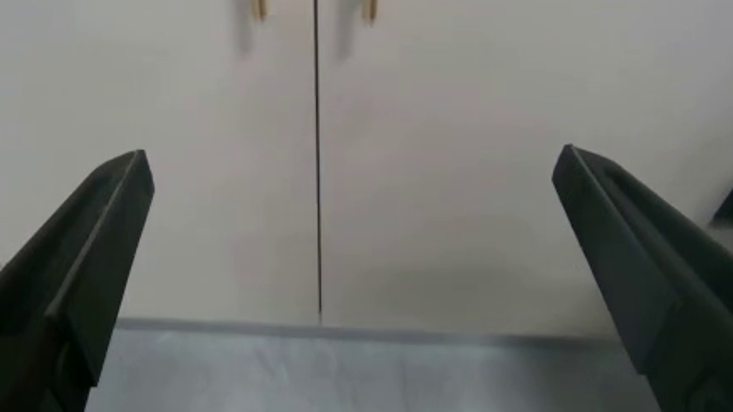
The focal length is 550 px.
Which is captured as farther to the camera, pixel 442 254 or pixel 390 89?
pixel 442 254

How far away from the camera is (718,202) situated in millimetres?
566

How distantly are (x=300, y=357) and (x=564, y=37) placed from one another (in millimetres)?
600

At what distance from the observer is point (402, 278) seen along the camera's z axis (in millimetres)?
652

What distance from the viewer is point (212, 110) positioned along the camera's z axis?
1.498 ft

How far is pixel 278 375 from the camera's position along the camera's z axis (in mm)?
811

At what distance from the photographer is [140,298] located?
66.9 centimetres

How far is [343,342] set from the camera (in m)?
0.854

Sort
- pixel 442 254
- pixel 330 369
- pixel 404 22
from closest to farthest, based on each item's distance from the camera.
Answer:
pixel 404 22
pixel 442 254
pixel 330 369

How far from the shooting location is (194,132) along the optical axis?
474mm

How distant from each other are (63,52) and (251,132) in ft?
0.542

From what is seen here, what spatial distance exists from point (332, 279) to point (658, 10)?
1.377ft

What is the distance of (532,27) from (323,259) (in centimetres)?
33.1

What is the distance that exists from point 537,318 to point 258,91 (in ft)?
1.583

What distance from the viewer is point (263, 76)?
0.435m

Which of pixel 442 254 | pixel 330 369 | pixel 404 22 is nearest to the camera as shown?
pixel 404 22

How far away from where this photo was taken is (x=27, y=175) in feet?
1.658

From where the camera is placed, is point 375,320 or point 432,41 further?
point 375,320

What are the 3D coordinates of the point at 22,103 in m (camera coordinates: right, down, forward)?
(-0.299, -0.089, 0.443)

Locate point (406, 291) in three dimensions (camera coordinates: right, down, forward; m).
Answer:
(0.046, 0.103, 0.674)

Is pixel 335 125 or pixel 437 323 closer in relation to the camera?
pixel 335 125

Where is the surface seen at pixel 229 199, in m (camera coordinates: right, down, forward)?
(-0.139, -0.007, 0.540)

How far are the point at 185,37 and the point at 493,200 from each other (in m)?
0.329
